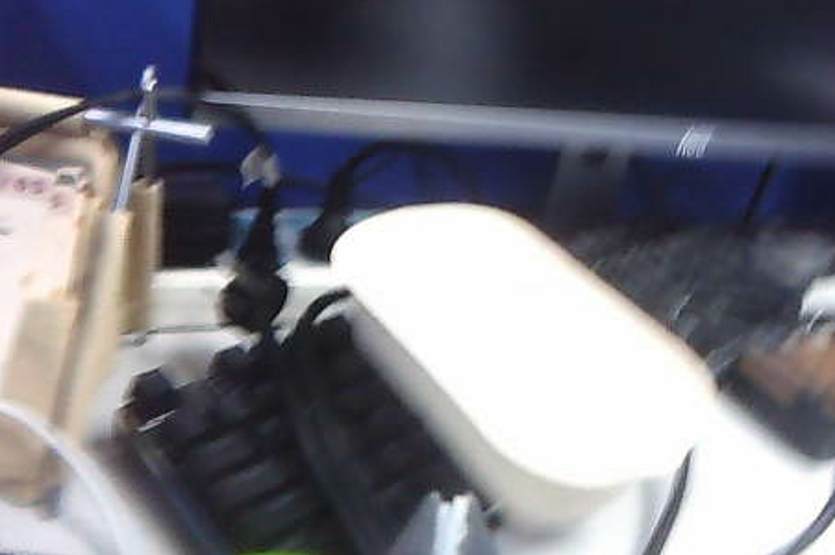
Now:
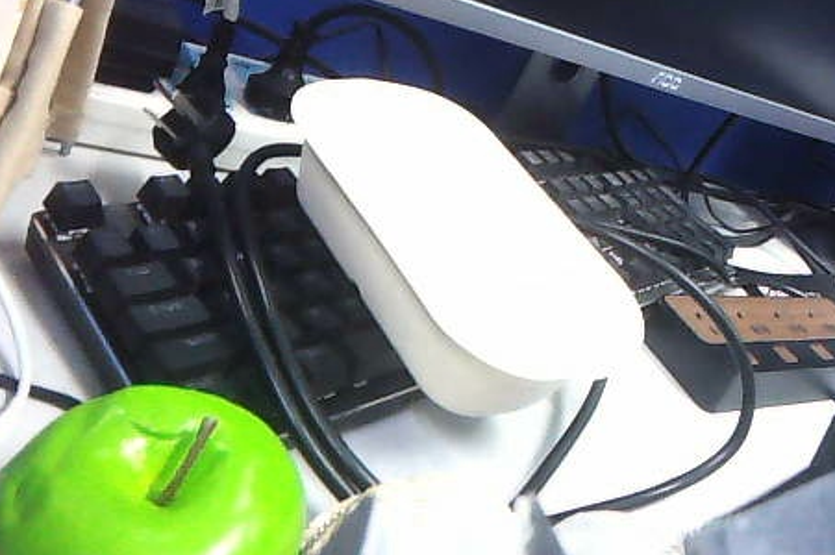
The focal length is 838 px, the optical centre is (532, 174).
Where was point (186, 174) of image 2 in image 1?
[251, 340]
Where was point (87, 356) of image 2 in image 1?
[182, 537]
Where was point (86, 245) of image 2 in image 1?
[168, 429]
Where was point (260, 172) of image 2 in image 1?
[317, 325]
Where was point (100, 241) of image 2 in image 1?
[180, 423]
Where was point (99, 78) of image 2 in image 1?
[164, 264]
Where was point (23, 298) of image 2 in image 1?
[119, 492]
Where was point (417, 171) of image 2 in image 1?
[460, 294]
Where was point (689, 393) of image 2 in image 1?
[785, 457]
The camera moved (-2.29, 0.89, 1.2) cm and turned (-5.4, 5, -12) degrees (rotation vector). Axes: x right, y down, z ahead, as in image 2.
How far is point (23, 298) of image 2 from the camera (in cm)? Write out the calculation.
Match in image 1: (119, 492)
Lens distortion: small
With the camera's turn undone = (119, 492) rotated by (5.4, -5, 12) degrees = (-15, 317)
Disparity in x = -15 - 23 = -38 px
Pixels from centre = -15 - 532 = -547 px
Depth = (focal length × move right - pixels from centre × move ahead) / disparity = (838 × (-2.29) - (-547) × 1.2) / (-38) = (-1919.02 - (-656.4)) / (-38) = -1262.62 / (-38) = 33.2 cm
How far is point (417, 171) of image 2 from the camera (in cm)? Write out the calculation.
Match in image 1: (460, 294)
Lens distortion: small
With the camera's turn undone = (460, 294) rotated by (5.4, -5, 12) degrees = (372, 190)
Disparity in x = 372 - 417 = -45 px
Pixels from centre = 372 - 532 = -160 px
Depth = (focal length × move right - pixels from centre × move ahead) / disparity = (838 × (-2.29) - (-160) × 1.2) / (-45) = (-1919.02 - (-192)) / (-45) = -1727.02 / (-45) = 38.4 cm
